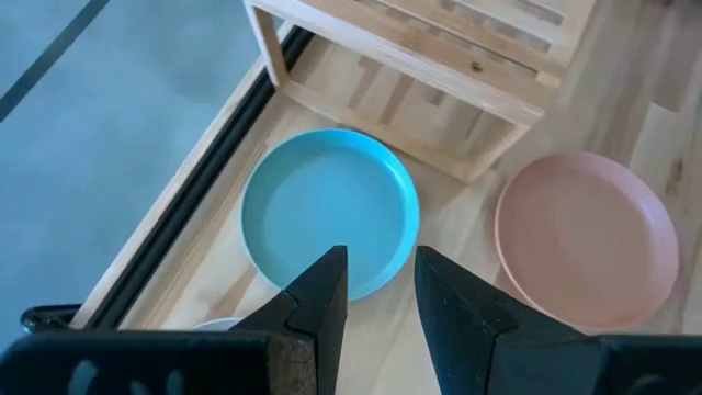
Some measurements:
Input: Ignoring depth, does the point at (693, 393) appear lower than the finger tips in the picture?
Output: Yes.
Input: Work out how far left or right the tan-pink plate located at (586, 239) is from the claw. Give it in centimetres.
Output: Right 24.2 centimetres.
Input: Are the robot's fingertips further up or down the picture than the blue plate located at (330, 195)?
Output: Down.
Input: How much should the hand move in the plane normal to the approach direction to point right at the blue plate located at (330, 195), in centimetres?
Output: Left 3.6 centimetres, then down 7.4 centimetres.
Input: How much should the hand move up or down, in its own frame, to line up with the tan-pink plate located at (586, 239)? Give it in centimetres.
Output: Down 11.5 centimetres.
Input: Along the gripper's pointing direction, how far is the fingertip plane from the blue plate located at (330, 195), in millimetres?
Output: Approx. 277 millimetres.
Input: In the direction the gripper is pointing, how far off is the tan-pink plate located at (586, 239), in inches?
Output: Approx. 9.8 inches.
